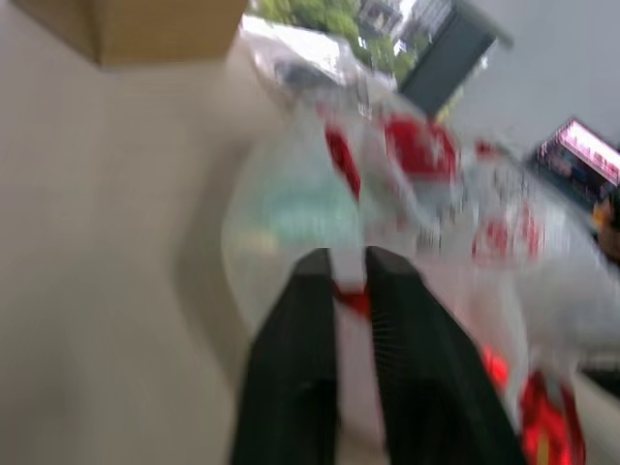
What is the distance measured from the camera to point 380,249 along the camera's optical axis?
9.7cm

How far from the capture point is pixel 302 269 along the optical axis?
0.083 m

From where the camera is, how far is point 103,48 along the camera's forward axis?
30.1 cm

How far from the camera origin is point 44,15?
0.299 meters

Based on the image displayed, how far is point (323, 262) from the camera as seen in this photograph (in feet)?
0.289

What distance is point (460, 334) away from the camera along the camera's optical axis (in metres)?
0.068

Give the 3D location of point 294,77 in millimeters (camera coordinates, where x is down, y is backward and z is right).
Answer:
(-203, -485, -20)

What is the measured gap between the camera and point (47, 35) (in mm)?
311

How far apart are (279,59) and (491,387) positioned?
51.0 cm

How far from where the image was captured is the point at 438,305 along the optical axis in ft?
0.244

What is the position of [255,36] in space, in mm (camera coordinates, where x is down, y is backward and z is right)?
(-269, -510, -75)

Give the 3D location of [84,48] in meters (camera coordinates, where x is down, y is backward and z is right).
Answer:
(-0.151, -0.303, -0.182)

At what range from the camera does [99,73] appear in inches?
12.17
